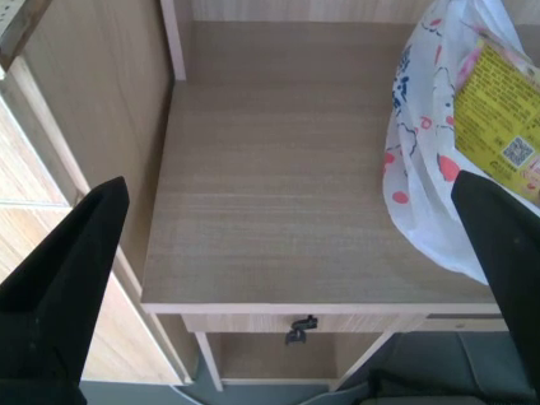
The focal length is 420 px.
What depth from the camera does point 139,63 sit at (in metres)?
0.461

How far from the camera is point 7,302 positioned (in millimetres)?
80

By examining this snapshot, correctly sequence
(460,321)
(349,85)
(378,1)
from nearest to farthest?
(460,321) < (349,85) < (378,1)

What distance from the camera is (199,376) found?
1036 mm

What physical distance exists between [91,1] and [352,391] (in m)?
1.006

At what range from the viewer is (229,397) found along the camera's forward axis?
101.5cm

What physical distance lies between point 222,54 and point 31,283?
59.1 cm

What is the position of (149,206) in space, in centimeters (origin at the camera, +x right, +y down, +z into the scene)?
(-15.1, 0.7, 52.1)

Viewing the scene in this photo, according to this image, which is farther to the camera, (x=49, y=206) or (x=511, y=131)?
(x=511, y=131)

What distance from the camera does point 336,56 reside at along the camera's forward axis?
0.638 m

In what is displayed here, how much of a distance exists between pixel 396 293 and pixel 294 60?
1.211 feet

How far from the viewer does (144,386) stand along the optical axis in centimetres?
100.5

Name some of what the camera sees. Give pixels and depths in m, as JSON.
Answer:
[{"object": "white shopping bag", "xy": [422, 186], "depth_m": 0.443}, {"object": "small metal latch", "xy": [297, 330], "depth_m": 0.472}]

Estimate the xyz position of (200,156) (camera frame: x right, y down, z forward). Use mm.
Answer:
(-87, -56, 516)

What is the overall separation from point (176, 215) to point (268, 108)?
0.654ft

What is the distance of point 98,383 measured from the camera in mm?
1001

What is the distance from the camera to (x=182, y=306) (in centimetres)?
41.6

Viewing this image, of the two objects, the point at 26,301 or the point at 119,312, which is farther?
the point at 119,312
